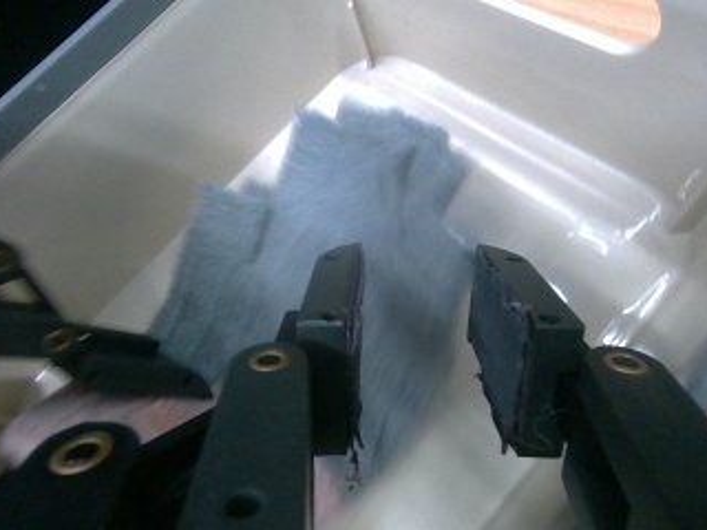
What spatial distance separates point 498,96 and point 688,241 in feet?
0.30

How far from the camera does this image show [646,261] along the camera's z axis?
0.545ft

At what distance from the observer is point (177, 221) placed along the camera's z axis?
8.71 inches

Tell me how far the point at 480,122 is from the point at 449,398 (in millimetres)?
117

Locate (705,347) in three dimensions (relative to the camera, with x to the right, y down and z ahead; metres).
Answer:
(0.064, 0.015, 0.084)

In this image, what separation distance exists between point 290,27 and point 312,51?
0.02 meters

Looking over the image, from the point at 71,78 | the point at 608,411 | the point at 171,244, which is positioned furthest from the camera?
the point at 171,244

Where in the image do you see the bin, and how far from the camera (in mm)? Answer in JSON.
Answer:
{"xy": [610, 133], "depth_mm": 168}

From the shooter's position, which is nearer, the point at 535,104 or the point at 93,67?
the point at 93,67

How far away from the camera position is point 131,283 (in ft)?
0.72

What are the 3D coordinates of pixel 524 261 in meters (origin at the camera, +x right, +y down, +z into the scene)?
(0.034, -0.001, 0.095)

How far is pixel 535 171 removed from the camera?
19.0 centimetres

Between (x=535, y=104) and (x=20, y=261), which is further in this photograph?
(x=535, y=104)

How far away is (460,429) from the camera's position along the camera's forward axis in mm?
161

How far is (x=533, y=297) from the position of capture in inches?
3.18

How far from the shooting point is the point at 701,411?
5.8 cm

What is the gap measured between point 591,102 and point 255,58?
0.438 ft

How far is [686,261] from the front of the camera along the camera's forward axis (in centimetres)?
16.3
